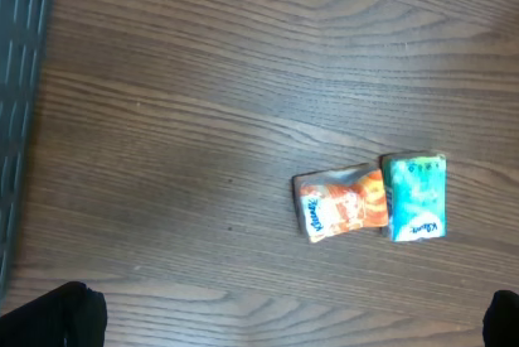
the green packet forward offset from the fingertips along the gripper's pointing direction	241 millimetres
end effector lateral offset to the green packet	right 104 millimetres
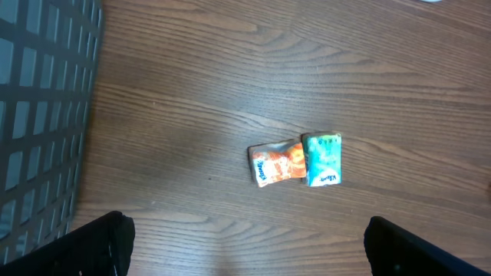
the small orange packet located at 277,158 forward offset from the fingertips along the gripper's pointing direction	225 millimetres
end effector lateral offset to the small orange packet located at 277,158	right 42 millimetres
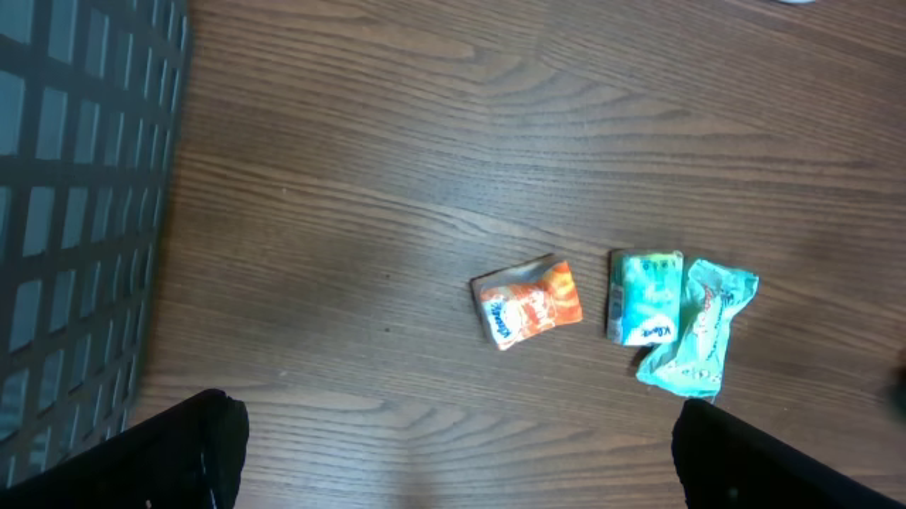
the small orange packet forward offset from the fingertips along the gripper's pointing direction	223 millimetres
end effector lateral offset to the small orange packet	right 53 millimetres
